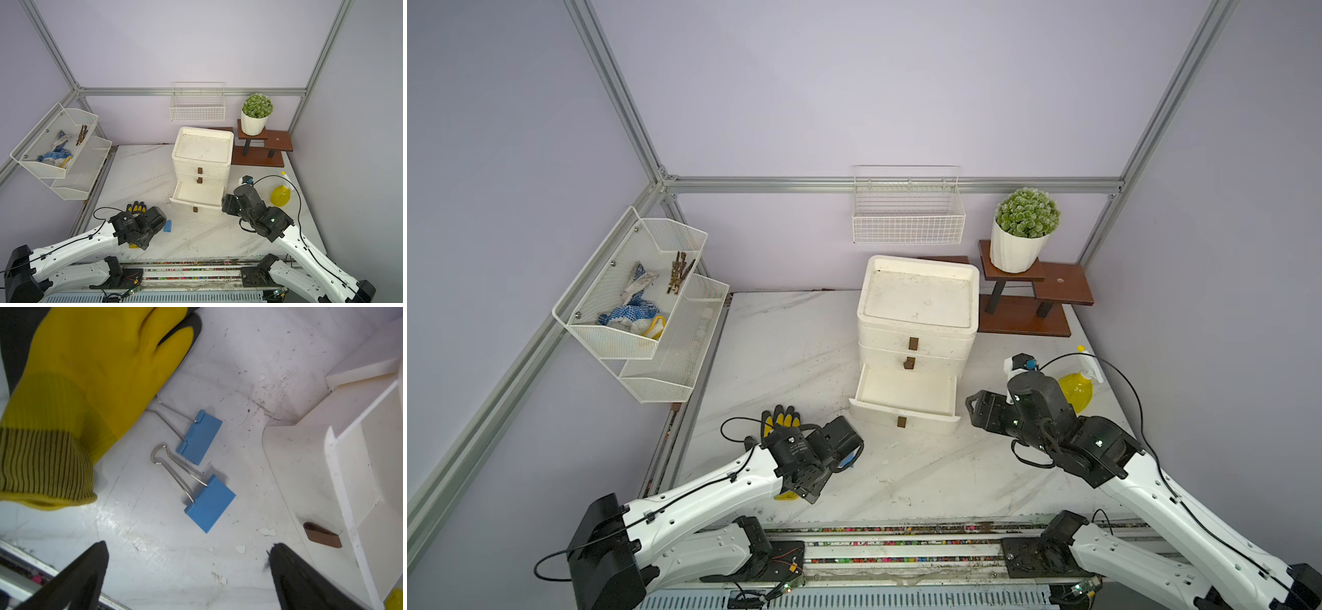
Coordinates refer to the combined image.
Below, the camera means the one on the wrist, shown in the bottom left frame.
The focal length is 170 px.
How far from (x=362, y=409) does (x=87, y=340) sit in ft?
0.835

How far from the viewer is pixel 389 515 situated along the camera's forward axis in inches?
12.61

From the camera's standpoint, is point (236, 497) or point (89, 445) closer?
point (89, 445)

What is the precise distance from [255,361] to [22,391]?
21.9 cm

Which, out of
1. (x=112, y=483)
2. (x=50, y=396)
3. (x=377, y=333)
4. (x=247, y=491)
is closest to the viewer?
(x=50, y=396)

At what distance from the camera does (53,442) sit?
0.107 metres

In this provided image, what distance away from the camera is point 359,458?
11.53 inches

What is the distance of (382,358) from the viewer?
204 mm

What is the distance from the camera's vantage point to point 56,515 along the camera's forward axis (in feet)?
0.481

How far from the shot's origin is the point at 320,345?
0.242m

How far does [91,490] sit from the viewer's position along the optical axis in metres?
0.139

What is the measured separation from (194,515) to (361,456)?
297mm

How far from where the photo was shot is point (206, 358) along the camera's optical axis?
7.18 inches

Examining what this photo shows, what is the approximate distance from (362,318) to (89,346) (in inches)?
14.90

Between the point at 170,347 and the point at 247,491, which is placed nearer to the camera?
the point at 170,347

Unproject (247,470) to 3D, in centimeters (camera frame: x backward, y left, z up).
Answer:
(-22.3, -5.8, -1.4)

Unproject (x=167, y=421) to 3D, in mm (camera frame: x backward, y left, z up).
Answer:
(-174, 36, 35)

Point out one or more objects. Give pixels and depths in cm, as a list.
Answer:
- yellow glove (84, 372): 12.2 cm
- table (162, 556): 19.2 cm
